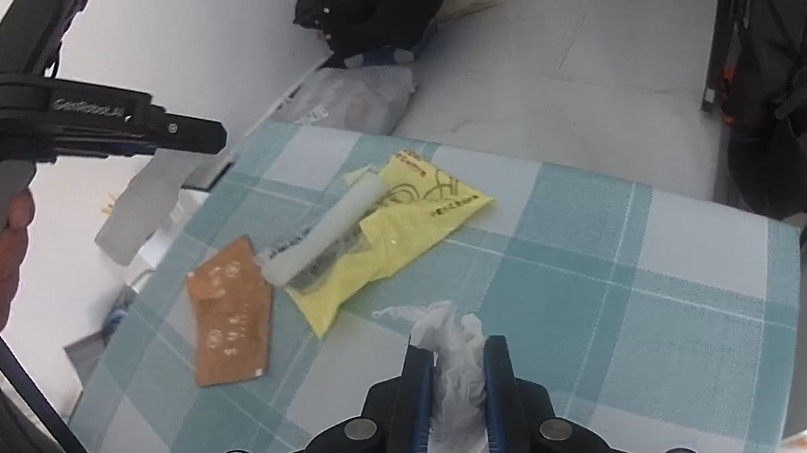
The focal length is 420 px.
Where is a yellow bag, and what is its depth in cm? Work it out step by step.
Location: (426, 201)
Edges: (292, 297), (448, 173)
Apparent span = √((448 − 292)² + (297 − 173)²) = 199 px
True span ≈ 11.7 cm
Depth = focal length × true span ÷ apparent span = 420 × 11.7 ÷ 199 = 24.7 cm
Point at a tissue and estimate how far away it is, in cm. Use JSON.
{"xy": [460, 439], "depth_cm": 10.4}
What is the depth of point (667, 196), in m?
0.221
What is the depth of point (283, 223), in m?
0.284
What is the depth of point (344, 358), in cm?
21.3
